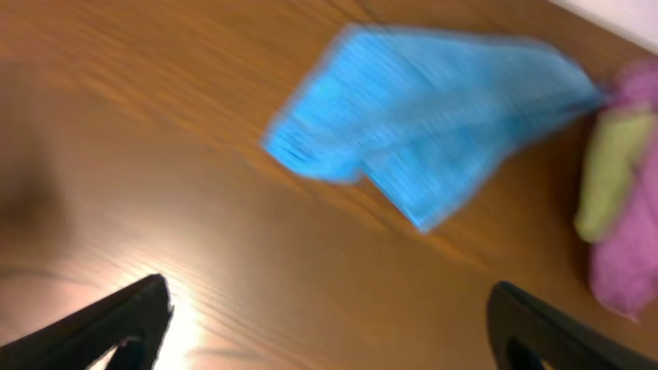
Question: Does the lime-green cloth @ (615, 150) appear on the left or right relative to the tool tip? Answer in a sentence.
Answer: For the lime-green cloth @ (615, 150), it's right.

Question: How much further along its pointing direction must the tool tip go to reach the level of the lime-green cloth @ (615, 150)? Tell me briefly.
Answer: 27 centimetres ahead.

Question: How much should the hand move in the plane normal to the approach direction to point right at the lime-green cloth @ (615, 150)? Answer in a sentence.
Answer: The gripper should go 31 centimetres right and 4 centimetres down.

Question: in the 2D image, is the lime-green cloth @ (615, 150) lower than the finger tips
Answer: No.

